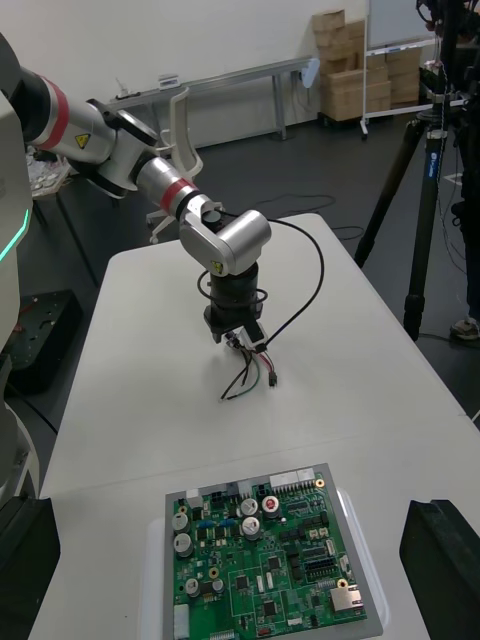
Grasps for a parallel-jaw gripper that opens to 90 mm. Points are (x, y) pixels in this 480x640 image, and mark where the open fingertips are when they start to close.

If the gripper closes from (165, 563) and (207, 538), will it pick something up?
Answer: Yes

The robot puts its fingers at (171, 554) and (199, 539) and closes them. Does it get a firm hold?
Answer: Yes

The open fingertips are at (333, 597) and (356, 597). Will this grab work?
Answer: No

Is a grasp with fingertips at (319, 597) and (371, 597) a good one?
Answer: Yes

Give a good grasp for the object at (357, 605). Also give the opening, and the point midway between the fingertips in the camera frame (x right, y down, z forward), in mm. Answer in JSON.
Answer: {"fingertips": [[339, 576], [354, 628]], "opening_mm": 39, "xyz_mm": [98, 247, 342]}

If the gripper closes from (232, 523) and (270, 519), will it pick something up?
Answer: No

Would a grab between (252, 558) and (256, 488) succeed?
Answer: Yes

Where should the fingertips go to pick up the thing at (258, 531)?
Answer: [[231, 494], [274, 551]]

